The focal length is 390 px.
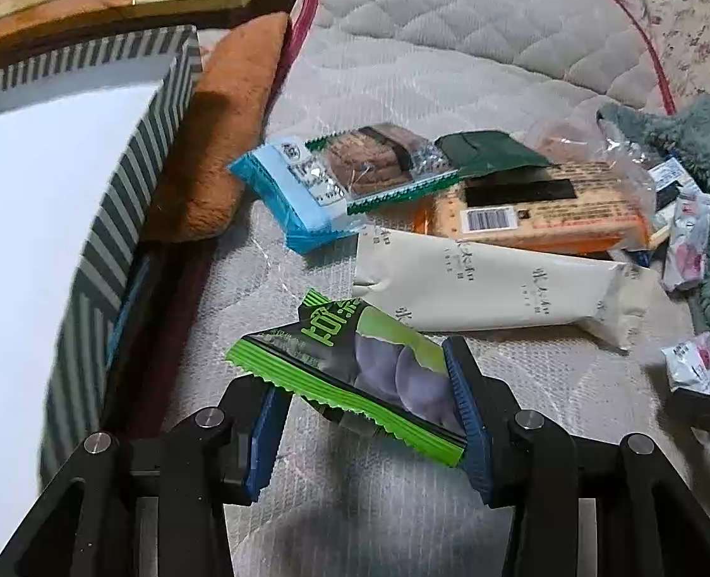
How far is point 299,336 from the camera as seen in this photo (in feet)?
0.298

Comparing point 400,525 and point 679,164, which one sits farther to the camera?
point 679,164

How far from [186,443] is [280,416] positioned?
0.085 feet

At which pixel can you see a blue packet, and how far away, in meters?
[290, 202], 0.178 meters

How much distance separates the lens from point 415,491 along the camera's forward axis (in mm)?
133

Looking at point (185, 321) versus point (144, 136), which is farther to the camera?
point (185, 321)

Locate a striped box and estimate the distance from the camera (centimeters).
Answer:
(145, 145), 14.6 centimeters

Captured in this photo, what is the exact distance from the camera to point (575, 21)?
0.365m

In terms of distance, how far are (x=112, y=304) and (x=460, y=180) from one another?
0.563 ft

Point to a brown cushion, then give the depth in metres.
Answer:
(221, 145), 0.202 metres

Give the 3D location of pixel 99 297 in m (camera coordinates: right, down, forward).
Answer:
(-0.092, 0.005, 0.118)

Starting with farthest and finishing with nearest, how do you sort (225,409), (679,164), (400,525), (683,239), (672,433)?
(679,164) → (683,239) → (672,433) → (400,525) → (225,409)

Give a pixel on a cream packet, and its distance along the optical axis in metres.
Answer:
[493,290], 0.159 metres

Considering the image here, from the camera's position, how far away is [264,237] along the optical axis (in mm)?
196

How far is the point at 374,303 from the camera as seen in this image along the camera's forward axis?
16.2 centimetres

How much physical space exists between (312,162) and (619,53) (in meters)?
0.497

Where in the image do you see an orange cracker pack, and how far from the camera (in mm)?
(537, 214), 167 mm

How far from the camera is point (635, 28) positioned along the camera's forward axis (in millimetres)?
377

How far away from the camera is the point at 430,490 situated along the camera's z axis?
133 mm

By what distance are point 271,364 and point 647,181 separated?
0.259m

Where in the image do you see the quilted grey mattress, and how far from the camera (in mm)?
[436,50], 368 mm

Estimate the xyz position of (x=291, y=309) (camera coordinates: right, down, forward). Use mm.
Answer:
(-29, 9, 175)

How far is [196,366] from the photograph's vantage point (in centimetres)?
15.4
